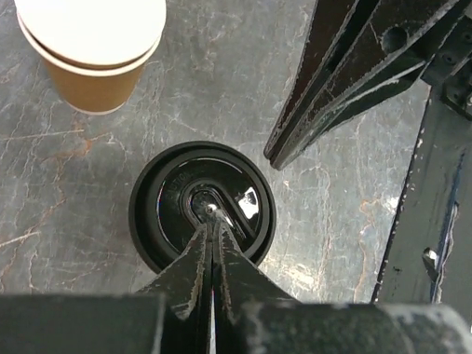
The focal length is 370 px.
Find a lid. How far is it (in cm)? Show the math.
Pixel: (96, 12)
Edges: (19, 13), (165, 13)
Span in pixels = 165 - 19 = 146 px
Real span ≈ 8.5 cm
Distance from the camera = focal length · real span / span in pixels = 370 · 8.5 / 146 = 21.5 cm
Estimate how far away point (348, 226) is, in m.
0.360
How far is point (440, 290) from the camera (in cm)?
37.1
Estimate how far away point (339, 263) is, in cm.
34.7
